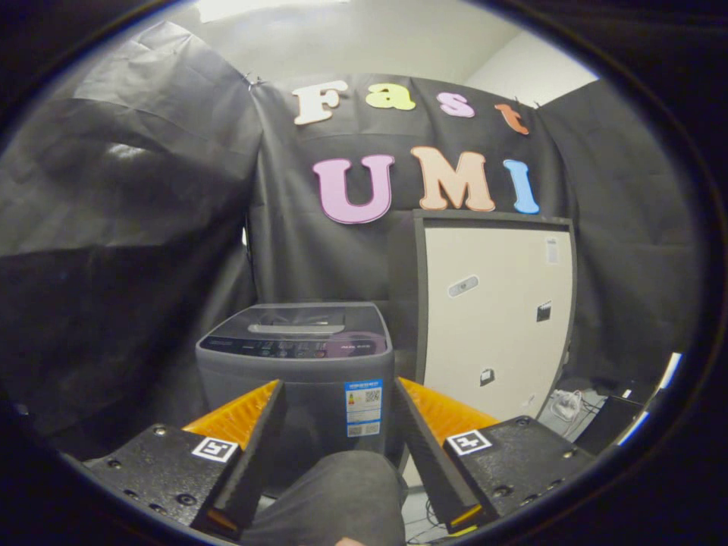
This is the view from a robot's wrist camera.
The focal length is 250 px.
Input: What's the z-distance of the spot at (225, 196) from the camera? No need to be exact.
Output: 502 mm
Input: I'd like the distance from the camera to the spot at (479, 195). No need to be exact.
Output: 571 mm
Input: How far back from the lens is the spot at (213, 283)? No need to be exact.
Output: 498 mm
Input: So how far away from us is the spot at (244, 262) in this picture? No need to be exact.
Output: 533 mm
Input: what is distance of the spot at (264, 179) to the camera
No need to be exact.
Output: 546 mm
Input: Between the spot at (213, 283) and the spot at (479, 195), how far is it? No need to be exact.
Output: 703 mm
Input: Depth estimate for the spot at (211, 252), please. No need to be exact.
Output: 500 mm
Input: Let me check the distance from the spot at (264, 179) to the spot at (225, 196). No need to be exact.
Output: 108 mm
